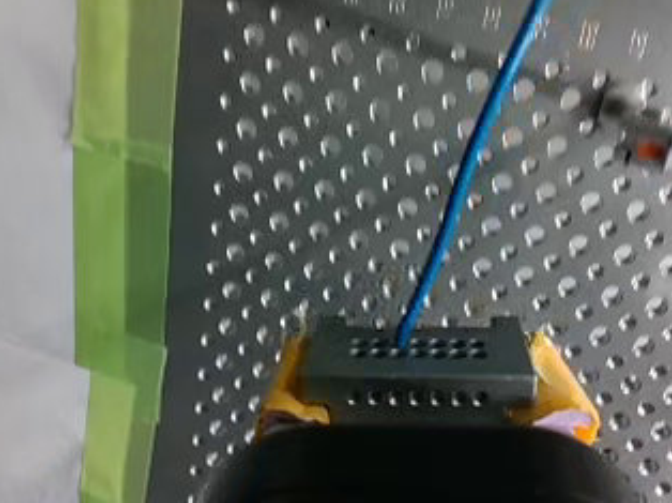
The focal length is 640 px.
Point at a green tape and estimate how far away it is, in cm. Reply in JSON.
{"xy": [127, 16], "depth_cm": 29.0}
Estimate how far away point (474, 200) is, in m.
0.294
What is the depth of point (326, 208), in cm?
30.4
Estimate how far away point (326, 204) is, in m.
0.303
